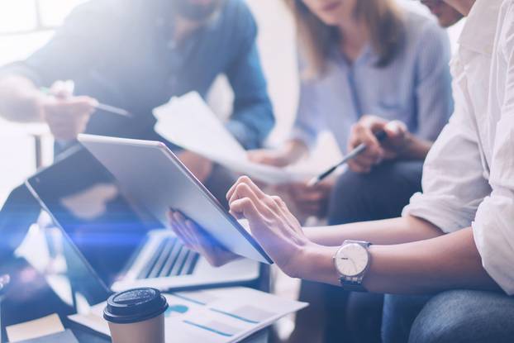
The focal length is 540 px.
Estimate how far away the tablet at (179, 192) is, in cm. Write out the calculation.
Edge pixels: (77, 137), (271, 262)
Physical span ≈ 30.2 cm
Span in pixels = √((271 − 77)² + (262 − 137)²) = 231 px
Depth = focal length × physical span ÷ span in pixels = 540 × 30.2 ÷ 231 = 70.6 cm
